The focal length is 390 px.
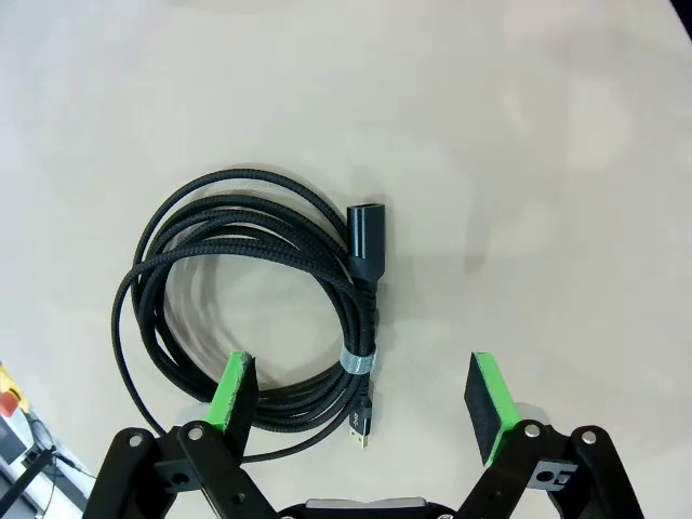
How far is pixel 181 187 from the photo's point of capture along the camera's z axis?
0.600 feet

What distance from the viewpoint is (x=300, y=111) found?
0.159 meters

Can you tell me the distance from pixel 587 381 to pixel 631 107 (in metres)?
0.140

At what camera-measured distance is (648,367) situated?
16.7 cm

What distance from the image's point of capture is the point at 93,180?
192 mm

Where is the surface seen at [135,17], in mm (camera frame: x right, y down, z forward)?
(-111, -131, 154)

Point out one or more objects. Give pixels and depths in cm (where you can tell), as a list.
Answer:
- coiled cable (260, 314)
- chunky black plug (366, 236): 16.1 cm
- small metal-tipped connector (361, 424): 20.4 cm
- pale band (358, 362)

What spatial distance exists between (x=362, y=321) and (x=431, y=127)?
3.47 inches

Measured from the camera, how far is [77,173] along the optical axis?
193 millimetres

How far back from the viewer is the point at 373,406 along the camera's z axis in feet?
0.679

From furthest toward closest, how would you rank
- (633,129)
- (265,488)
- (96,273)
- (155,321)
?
1. (265,488)
2. (96,273)
3. (155,321)
4. (633,129)

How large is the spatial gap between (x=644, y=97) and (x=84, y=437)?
490 millimetres

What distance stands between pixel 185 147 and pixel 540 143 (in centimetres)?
16.3

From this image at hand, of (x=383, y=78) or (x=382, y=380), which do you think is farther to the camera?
(x=382, y=380)

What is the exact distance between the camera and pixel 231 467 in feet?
0.268

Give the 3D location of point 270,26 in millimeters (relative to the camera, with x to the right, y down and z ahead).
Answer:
(-33, -106, 147)

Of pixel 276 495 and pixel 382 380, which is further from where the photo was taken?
pixel 276 495

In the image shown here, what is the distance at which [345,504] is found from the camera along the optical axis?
74 mm
